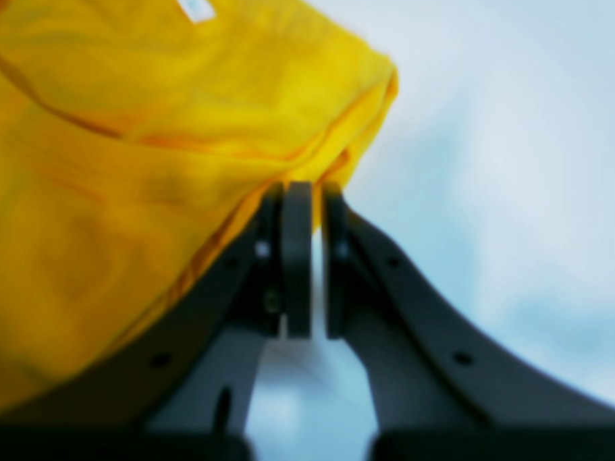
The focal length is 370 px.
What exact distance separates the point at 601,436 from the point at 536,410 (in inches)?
0.40

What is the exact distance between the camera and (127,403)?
5.1 cm

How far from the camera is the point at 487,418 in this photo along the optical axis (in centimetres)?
4.7

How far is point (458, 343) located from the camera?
0.197 feet

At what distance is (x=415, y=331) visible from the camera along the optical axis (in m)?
0.063

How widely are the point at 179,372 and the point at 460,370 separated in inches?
1.66

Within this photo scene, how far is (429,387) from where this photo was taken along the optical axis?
0.058 m

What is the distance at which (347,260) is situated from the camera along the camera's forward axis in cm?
8.9

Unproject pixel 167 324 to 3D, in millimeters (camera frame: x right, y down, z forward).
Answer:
(-25, 17, 67)

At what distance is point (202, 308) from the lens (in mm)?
71

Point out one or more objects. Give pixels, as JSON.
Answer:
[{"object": "t-shirt", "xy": [102, 187]}]

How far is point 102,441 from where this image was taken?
0.039 meters

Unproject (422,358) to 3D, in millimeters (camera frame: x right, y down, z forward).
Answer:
(19, 21, 59)
